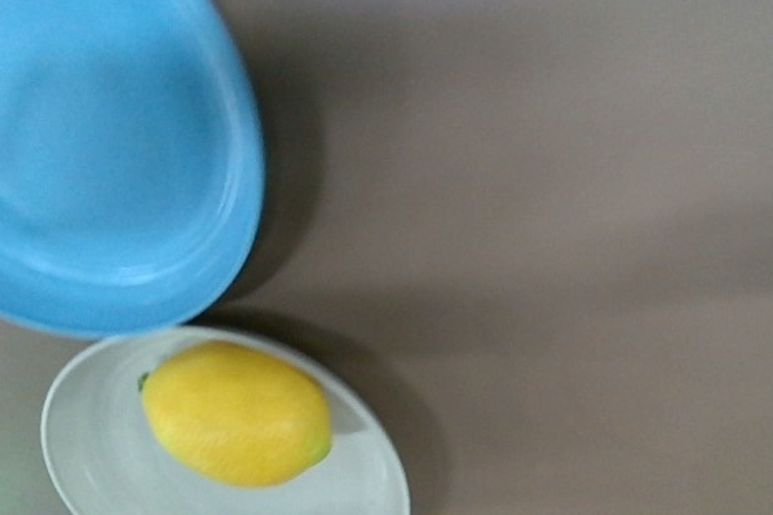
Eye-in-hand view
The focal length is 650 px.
Query: Looking at this image, is the lemon too wide for a gripper whose fingers open to 10 centimeters?
Result: No.
Query: The blue plate located at 85,148 is the target. Which way does the lemon have to move in the image to reach it, right or left?
Result: Left.
Query: Direction in the image for moving the blue plate located at 85,148 to the lemon? Answer up or down.
Result: Down.
